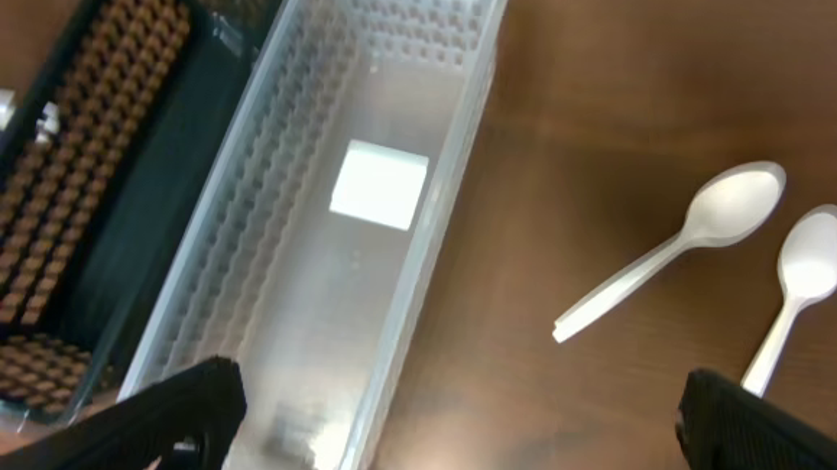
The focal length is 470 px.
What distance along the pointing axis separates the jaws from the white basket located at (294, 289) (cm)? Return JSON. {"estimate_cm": 20.2}
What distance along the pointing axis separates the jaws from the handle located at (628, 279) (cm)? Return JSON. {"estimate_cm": 18.8}
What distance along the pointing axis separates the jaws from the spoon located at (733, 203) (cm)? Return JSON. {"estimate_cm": 20.6}
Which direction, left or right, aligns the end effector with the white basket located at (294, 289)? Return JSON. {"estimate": "left"}
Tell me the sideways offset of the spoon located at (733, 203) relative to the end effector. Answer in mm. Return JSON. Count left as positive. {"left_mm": -174}
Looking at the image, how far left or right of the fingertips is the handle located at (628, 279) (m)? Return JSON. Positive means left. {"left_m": -0.108}
